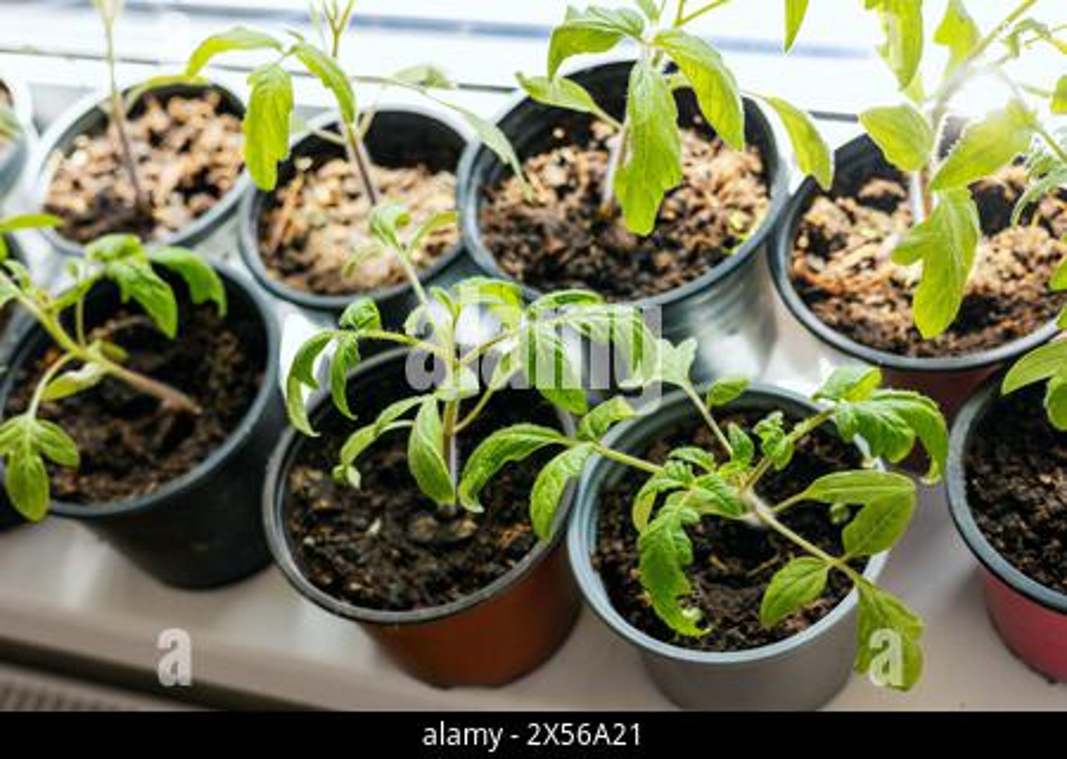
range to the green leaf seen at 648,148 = 21 inches
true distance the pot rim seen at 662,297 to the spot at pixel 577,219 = 3 inches
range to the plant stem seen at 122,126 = 29 inches
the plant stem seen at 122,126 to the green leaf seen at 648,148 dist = 11 inches
